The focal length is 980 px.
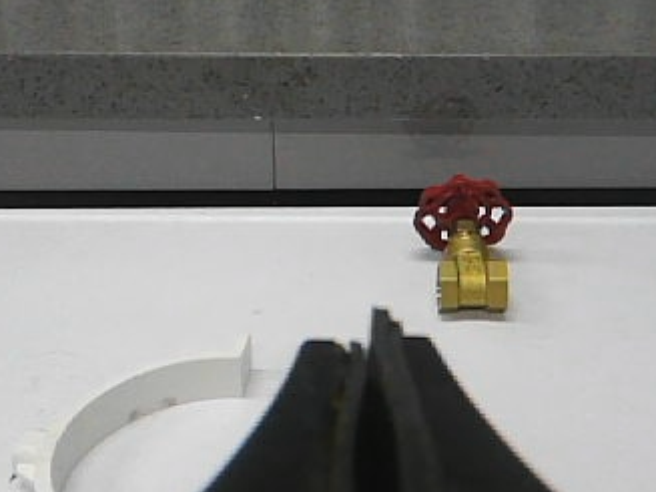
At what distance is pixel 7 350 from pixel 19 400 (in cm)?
4.1

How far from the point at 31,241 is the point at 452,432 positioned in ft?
1.665

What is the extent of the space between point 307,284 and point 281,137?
0.336 ft

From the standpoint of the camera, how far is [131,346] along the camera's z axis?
18.71 inches

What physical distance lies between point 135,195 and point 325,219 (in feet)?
0.400

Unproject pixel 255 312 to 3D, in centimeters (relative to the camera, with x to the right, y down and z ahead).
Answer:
(-3.6, 3.3, 49.8)

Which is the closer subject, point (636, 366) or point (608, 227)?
point (636, 366)

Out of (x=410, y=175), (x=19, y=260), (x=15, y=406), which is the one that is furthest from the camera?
(x=410, y=175)

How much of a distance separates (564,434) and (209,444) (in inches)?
5.73

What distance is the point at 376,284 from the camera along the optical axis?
0.517m

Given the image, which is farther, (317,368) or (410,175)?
(410,175)

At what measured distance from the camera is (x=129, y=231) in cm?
57.6

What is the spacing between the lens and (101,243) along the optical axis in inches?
22.23

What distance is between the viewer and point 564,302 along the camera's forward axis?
0.496m

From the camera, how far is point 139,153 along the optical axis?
1.950ft

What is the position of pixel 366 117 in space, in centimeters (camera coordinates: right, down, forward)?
(2.2, -7.4, 56.5)

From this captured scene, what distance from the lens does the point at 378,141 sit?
1.891 feet

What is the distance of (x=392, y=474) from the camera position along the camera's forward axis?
10.0cm

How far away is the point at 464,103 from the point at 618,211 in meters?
0.115

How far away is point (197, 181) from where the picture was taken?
1.979 ft

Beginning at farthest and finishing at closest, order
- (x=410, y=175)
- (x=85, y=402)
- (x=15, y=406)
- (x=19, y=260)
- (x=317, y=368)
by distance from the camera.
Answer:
(x=410, y=175) → (x=19, y=260) → (x=15, y=406) → (x=85, y=402) → (x=317, y=368)

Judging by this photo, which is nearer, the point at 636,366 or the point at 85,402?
the point at 85,402

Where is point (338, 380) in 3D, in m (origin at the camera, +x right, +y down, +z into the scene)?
(0.001, 0.015, 0.111)
